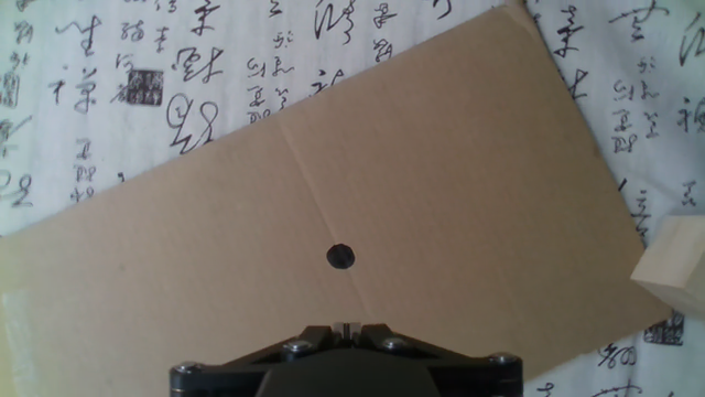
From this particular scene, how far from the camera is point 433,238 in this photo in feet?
1.333

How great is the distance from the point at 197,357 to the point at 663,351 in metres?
0.378

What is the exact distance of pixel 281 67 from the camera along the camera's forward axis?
0.422 metres

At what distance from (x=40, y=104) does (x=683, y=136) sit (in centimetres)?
53.8

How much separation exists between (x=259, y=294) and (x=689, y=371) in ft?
1.163

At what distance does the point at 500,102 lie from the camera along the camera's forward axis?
0.411 metres

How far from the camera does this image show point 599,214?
1.330 ft

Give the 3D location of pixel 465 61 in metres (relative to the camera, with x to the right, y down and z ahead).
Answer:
(0.091, -0.110, 0.413)

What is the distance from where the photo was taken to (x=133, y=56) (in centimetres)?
42.5

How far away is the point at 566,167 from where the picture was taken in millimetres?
407

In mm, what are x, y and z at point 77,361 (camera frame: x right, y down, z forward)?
(-227, 136, 408)

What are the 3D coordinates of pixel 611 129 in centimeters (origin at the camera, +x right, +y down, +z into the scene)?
(21.2, -5.3, 41.4)

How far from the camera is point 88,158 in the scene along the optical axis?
422 millimetres

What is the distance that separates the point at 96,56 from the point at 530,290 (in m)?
0.412

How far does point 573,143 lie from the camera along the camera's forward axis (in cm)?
40.8

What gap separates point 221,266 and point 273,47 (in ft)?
0.617

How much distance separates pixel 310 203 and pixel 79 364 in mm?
229

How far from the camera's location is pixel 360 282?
40.6 cm
